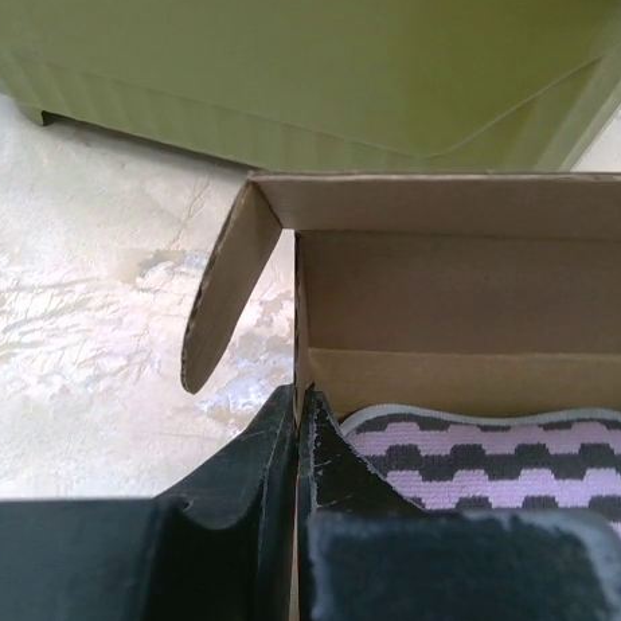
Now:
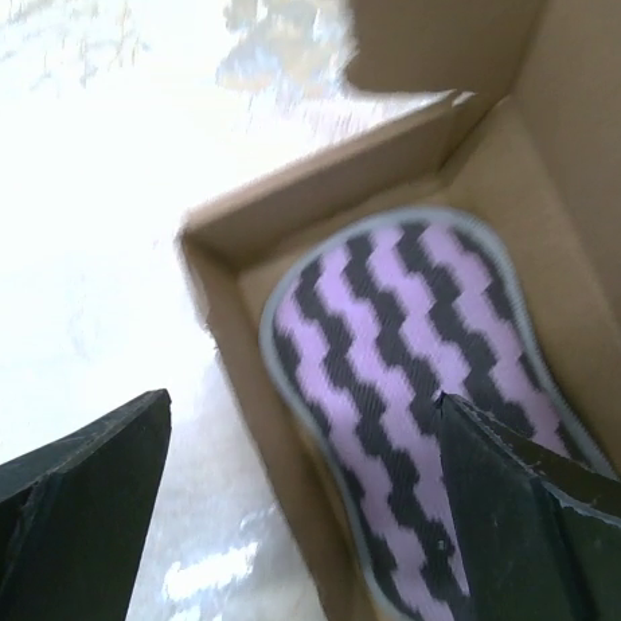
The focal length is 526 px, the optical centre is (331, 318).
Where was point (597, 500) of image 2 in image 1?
on the gripper
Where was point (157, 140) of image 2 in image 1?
[139, 454]
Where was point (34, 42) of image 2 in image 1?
[57, 338]
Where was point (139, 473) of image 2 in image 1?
on the gripper
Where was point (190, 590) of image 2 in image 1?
out of view
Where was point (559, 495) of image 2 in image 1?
on the gripper
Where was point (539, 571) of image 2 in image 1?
on the gripper
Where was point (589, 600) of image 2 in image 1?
on the gripper
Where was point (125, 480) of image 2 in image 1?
on the gripper
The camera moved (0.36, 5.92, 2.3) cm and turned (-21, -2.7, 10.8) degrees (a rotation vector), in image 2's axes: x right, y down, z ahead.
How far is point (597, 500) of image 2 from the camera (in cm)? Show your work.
In image 1: it moves with the camera, so can't triangulate
Estimated depth ≈ 7.7 cm
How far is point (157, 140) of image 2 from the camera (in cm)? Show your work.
In image 1: (139, 454)
Lens distortion: small
With the camera's turn undone = (139, 454) rotated by (21, 2.7, -10.8) degrees = (183, 288)
Parallax in y = 288 − 140 = 148 px
Pixels from centre = 288 − 318 = -30 px
Depth = (focal length × move down − pixels from centre × move ahead) ÷ parallax = (526 × 5.92 − (-30) × 2.3) ÷ 148 = (3113.92 − (-69)) ÷ 148 = 3182.92 ÷ 148 = 21.5 cm
